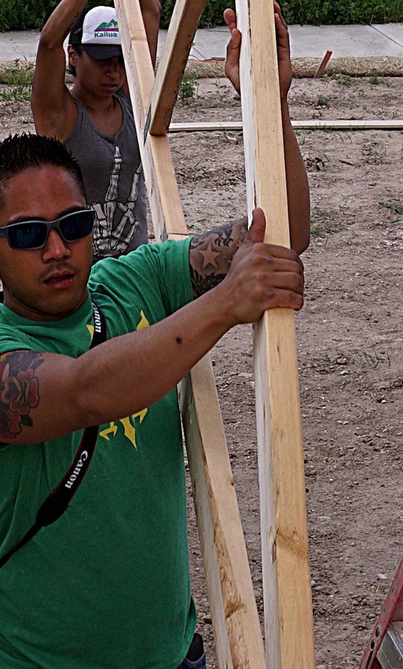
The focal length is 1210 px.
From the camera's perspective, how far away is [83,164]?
13.8 ft

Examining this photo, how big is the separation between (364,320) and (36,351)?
4538 mm

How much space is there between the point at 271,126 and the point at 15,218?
56 centimetres

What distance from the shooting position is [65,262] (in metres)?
2.33

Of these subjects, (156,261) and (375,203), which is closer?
(156,261)

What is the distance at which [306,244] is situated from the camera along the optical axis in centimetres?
275

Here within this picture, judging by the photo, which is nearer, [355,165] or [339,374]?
[339,374]

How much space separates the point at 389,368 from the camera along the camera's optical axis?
20.0 ft

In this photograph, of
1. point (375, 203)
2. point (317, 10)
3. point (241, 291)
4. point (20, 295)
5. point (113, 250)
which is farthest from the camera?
point (317, 10)

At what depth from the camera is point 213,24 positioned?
11891 millimetres

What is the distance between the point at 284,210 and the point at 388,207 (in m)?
6.09

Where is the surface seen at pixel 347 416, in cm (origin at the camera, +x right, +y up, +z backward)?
(69, -38, -569)

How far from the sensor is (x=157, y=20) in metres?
4.56

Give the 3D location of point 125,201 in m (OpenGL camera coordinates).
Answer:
(-0.27, 0.48, -4.33)

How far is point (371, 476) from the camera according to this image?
525 centimetres

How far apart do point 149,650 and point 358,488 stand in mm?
2741

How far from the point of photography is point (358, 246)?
753 centimetres

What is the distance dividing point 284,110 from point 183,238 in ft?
1.52

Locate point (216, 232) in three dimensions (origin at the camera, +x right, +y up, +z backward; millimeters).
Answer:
(32, 216, -2567)

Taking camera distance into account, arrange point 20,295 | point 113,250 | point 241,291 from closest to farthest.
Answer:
point 241,291 → point 20,295 → point 113,250

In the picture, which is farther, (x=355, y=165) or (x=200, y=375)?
(x=355, y=165)

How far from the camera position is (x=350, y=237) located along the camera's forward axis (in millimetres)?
7632

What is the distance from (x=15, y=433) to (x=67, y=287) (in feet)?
1.08
